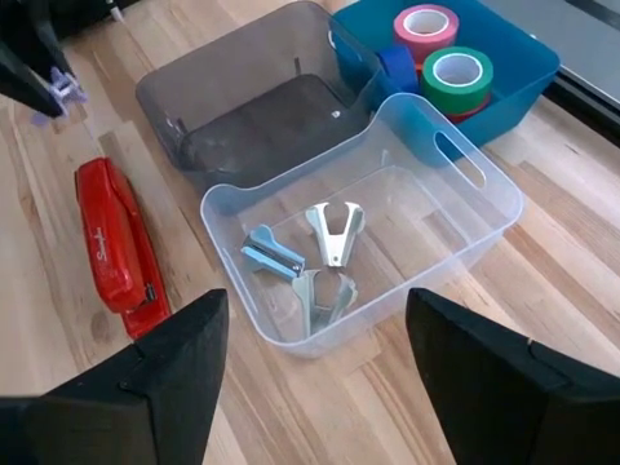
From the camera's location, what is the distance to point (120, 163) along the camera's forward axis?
0.44 m

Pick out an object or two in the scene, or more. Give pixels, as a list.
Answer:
- clear bin [470,226]

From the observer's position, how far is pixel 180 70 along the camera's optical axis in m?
0.39

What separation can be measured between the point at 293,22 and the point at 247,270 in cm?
25.4

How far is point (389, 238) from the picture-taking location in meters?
0.37

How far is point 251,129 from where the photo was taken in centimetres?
44.6

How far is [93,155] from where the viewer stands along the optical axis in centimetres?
45.4

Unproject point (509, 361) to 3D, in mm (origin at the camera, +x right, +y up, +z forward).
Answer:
(32, -21, 69)

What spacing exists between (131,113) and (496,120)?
391 millimetres

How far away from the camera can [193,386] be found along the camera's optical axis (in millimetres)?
75

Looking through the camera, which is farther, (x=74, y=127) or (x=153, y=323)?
(x=74, y=127)

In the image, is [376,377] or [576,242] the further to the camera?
[576,242]

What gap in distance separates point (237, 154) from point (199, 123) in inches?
2.52

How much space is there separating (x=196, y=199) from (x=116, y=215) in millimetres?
83

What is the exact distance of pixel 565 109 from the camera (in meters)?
0.41

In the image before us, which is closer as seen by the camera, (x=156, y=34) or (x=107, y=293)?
(x=107, y=293)

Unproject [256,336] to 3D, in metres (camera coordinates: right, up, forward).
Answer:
(-0.044, -0.085, 0.338)

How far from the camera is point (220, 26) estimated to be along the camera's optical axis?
1.764 feet
